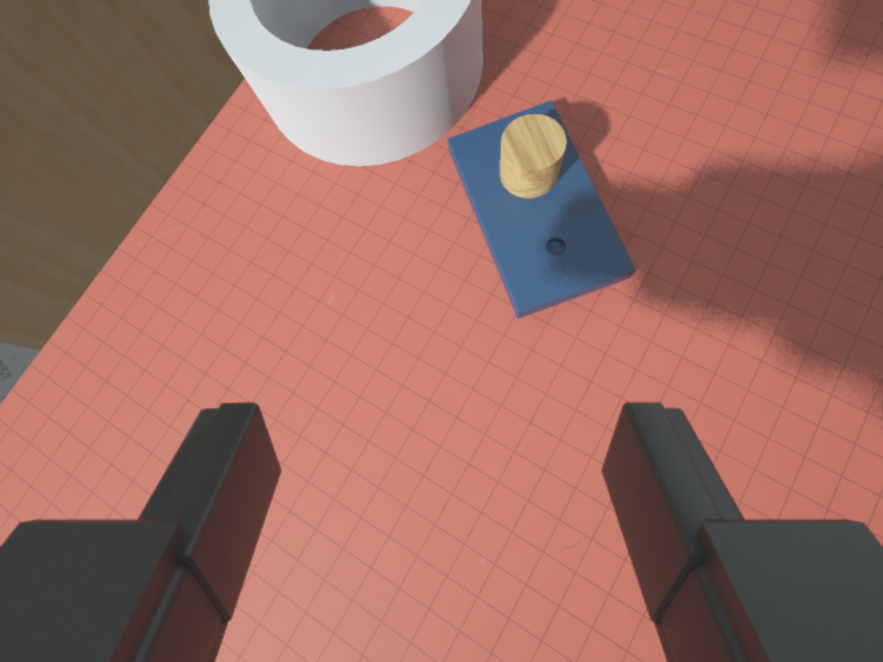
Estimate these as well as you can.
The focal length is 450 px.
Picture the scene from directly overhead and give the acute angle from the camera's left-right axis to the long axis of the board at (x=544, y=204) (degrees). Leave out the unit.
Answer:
71
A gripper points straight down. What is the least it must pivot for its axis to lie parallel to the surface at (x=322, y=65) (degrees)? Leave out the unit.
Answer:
90
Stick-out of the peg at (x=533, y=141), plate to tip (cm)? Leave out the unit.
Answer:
2.0
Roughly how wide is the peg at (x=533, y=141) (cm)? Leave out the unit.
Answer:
2.4
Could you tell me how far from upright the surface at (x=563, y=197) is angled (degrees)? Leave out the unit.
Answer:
90
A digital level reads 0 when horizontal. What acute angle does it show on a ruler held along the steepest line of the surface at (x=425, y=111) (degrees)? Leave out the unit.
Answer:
90
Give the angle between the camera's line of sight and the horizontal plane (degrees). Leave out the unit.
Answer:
75
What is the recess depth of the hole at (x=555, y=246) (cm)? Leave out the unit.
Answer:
0.4
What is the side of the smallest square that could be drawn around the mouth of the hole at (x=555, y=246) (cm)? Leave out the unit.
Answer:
0.8
